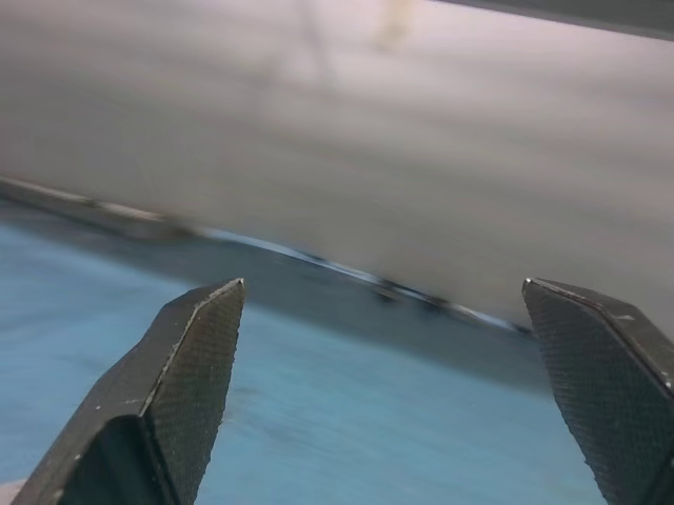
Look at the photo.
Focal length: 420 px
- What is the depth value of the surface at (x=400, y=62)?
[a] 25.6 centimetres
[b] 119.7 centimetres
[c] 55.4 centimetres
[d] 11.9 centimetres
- [c]
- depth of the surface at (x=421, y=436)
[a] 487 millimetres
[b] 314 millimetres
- [b]
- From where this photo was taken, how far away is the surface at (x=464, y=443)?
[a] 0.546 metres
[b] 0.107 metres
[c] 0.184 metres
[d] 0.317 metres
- [d]
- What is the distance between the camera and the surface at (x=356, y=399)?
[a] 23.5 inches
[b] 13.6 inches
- [b]
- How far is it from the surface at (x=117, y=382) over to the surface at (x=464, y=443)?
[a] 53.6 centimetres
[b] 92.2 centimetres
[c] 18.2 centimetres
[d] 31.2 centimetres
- [d]
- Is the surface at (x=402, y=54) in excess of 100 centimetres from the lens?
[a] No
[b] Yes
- [a]
